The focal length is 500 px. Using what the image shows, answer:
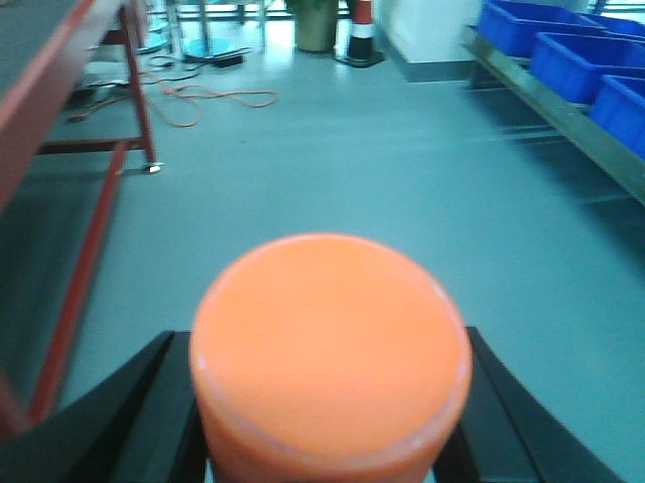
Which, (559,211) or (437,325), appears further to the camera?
(559,211)

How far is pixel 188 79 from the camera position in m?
2.996

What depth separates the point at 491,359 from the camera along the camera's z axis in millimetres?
109

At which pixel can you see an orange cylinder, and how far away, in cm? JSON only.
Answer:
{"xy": [330, 332], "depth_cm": 8.8}

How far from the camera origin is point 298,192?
6.656ft

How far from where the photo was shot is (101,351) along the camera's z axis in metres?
1.363

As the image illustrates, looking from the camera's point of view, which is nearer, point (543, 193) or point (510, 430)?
point (510, 430)

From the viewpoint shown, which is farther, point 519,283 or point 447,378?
point 519,283

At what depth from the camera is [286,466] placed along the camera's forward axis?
0.073 m

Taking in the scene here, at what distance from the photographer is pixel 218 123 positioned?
2535mm

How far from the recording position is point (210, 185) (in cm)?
207.0

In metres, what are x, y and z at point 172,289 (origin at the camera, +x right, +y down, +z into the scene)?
(-0.436, 0.221, 1.567)

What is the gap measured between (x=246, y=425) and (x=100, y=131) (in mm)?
2599

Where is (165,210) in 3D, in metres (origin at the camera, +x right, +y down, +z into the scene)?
(-0.558, -0.032, 1.908)

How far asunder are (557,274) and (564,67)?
2.649 ft

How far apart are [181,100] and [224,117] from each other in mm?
330

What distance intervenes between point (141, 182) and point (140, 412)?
2071 millimetres

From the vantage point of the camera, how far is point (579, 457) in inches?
3.16
